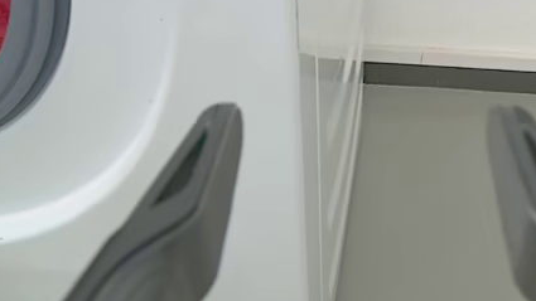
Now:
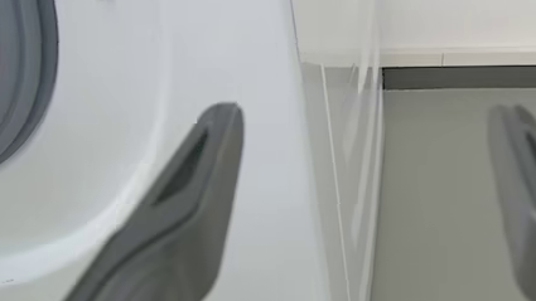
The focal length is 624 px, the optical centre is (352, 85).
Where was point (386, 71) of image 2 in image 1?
[367, 65]
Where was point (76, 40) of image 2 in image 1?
[87, 15]
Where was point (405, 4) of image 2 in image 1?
[390, 1]
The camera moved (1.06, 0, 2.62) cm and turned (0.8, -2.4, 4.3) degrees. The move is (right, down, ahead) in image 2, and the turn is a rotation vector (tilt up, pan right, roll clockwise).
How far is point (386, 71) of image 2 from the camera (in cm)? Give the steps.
Same point in image 1: (367, 65)
Lens distortion: small
With the camera's turn undone = (367, 65) rotated by (-0.8, 2.4, -4.3) degrees = (392, 72)
Disparity in x = 392 - 386 = 6 px, too small to triangulate
Estimated depth ≈ 103.4 cm
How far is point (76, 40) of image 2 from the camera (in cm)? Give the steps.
Same point in image 1: (87, 15)
Lens distortion: small
With the camera's turn undone = (87, 15) rotated by (-0.8, 2.4, -4.3) degrees = (114, 44)
Disparity in x = 114 - 76 = 38 px
Pixels from centre = 114 - 352 = -238 px
Depth = (focal length × move right - pixels from centre × move ahead) / disparity = (624 × 1.06 - (-238) × 2.62) / 38 = (661.44 - (-623.56)) / 38 = 1285 / 38 = 33.8 cm
